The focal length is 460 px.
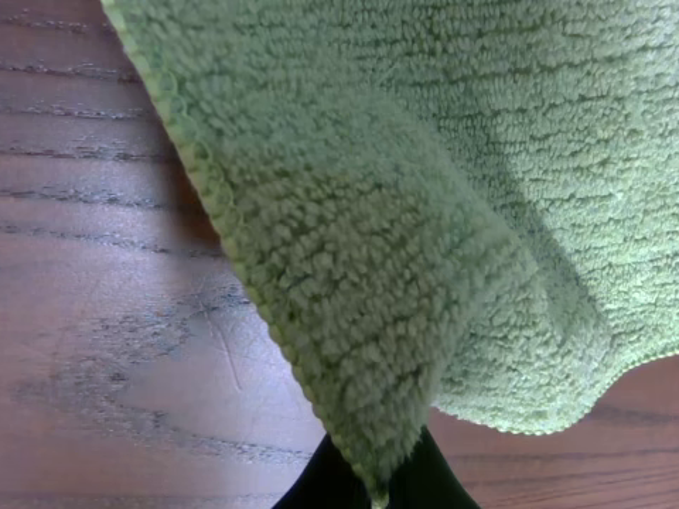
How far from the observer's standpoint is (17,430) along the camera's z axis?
0.377ft

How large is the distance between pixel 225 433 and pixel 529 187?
3.89 inches

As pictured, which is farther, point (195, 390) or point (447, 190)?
point (195, 390)

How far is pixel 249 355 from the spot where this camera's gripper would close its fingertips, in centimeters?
3.6

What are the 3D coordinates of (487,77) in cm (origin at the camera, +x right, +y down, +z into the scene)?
(2.9, -3.4, 8.7)

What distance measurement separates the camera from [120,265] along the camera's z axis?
9.9 centimetres

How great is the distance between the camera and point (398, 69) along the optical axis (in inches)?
3.34

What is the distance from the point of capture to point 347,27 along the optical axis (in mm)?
81

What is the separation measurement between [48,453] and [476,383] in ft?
0.349

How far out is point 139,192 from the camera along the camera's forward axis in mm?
93

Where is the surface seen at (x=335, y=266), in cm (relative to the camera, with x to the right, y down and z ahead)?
(0.0, 0.2, 8.0)

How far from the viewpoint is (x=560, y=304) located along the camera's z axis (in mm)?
106

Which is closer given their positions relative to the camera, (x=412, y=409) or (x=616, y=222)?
(x=412, y=409)

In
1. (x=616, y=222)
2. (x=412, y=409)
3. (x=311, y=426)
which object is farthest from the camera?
(x=311, y=426)

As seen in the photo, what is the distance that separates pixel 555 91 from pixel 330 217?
0.173 feet

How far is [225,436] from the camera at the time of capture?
12.5 centimetres

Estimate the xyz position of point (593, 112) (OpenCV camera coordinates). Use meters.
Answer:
(0.054, -0.030, 0.093)

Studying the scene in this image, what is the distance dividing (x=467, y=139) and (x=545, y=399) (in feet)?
0.211

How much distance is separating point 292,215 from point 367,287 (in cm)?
1.8

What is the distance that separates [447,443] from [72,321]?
4.22 inches

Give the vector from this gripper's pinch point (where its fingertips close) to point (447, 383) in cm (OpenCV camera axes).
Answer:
(1.7, -0.6, 0.4)

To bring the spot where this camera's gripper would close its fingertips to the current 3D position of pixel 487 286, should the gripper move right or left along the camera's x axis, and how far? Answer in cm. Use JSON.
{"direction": "right", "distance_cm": 2.4}

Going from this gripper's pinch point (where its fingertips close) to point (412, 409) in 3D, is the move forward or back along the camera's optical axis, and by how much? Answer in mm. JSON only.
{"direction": "back", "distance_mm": 17}

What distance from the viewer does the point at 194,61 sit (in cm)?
7.8

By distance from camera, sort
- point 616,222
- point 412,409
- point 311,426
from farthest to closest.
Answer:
point 311,426 → point 616,222 → point 412,409

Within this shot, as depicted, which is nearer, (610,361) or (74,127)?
(74,127)

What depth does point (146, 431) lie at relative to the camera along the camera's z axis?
0.121m
